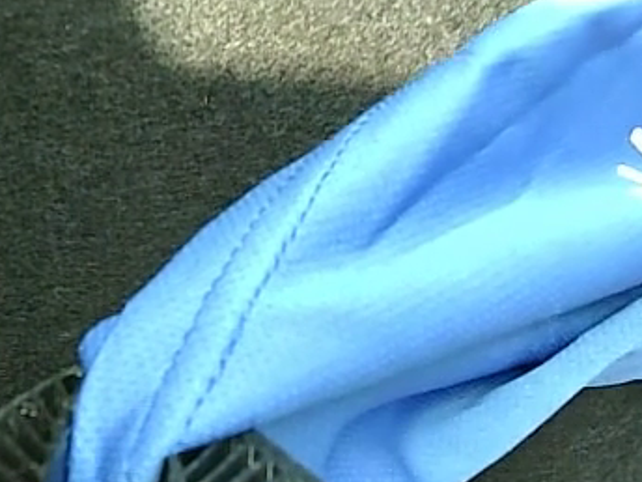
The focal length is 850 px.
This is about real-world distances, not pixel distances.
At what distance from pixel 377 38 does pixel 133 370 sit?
9.3 centimetres

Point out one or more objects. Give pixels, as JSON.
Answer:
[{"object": "blue shirt", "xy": [458, 318]}]

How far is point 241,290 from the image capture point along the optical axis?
0.121 m

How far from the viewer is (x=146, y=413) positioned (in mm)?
115

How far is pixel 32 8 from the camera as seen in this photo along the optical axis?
0.546 feet

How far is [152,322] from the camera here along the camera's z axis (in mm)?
118

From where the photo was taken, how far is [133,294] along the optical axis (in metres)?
0.192

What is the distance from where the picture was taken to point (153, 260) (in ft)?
0.622

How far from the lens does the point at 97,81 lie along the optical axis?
0.570 feet

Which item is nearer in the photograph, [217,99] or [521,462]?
[217,99]

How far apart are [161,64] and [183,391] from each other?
0.084 metres

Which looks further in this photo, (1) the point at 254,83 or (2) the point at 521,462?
(2) the point at 521,462

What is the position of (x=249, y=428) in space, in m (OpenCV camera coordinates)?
(-0.010, 0.026, 0.117)

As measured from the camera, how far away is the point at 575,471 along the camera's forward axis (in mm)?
262

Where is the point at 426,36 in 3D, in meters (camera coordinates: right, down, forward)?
(0.021, -0.041, 0.178)

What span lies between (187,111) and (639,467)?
0.574 ft

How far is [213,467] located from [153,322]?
22 millimetres

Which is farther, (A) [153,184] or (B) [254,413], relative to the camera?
(A) [153,184]
